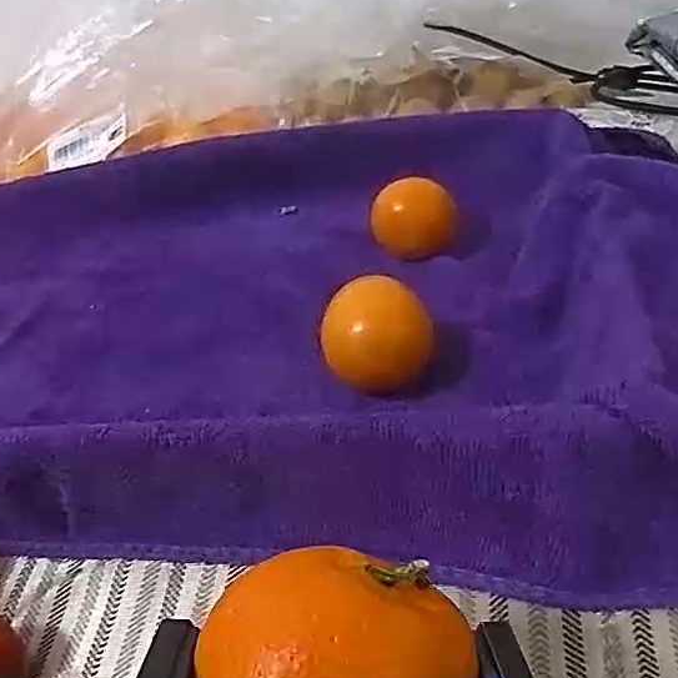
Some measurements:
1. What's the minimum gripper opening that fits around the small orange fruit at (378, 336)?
About 0.033 m.
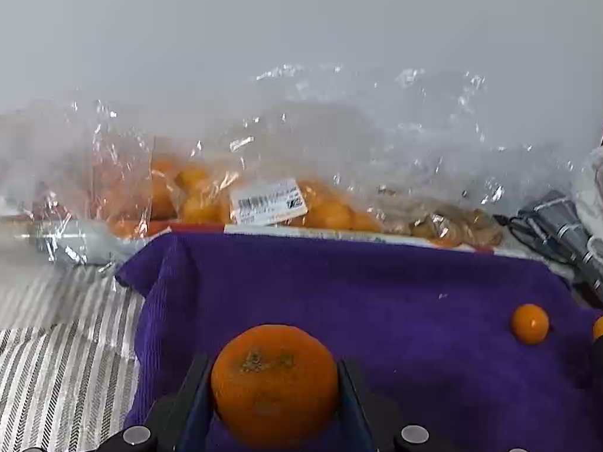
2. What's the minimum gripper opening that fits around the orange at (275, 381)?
About 0.037 m.
